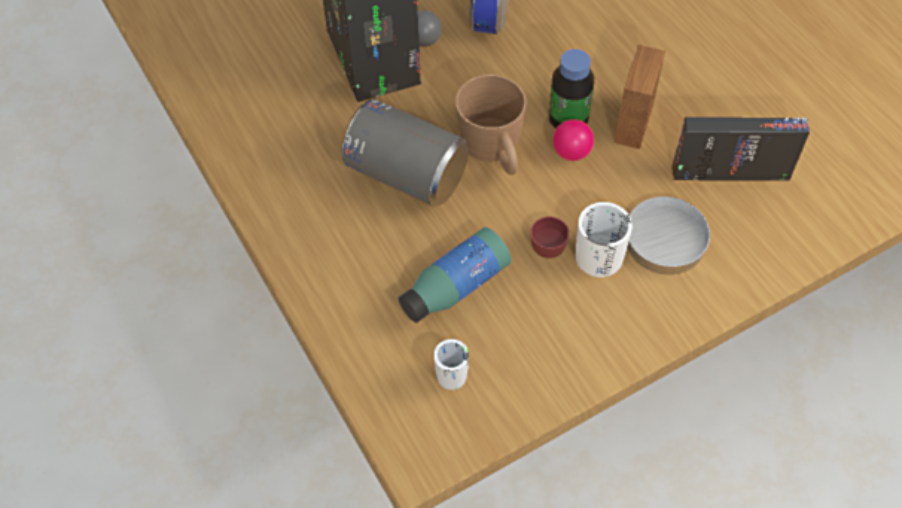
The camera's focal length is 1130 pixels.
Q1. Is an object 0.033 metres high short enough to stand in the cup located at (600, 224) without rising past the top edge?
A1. Yes.

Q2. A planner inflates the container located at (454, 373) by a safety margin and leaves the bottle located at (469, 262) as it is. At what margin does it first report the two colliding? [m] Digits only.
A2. 0.041

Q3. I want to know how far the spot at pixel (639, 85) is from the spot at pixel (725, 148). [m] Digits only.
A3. 0.106

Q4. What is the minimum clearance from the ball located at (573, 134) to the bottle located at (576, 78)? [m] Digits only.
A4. 0.005

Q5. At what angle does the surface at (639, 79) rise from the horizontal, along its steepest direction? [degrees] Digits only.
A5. 0

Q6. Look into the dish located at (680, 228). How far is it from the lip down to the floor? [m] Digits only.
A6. 0.014

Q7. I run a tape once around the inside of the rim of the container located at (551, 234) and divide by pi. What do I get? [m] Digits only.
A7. 0.036

